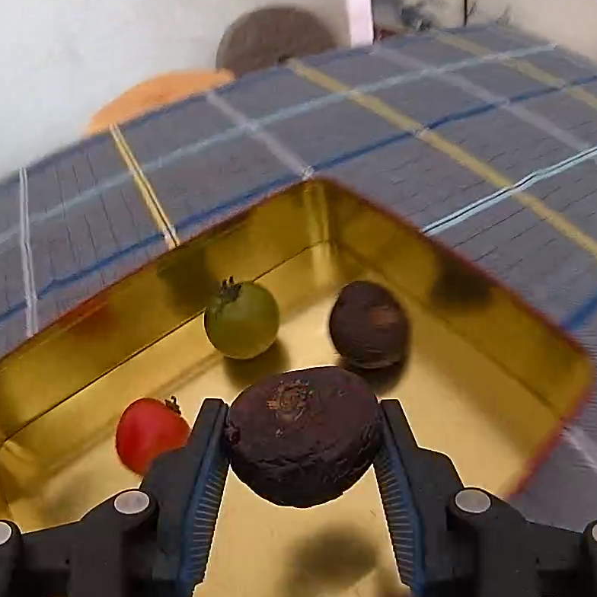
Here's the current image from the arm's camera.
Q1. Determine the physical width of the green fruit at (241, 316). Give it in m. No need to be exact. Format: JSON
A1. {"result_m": 0.03}

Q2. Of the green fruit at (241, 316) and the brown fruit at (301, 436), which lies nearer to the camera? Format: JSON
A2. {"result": "brown fruit"}

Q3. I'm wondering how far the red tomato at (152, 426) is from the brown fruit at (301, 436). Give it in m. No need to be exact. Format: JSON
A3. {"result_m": 0.09}

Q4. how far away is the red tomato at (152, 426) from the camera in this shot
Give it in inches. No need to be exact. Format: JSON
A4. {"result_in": 7}

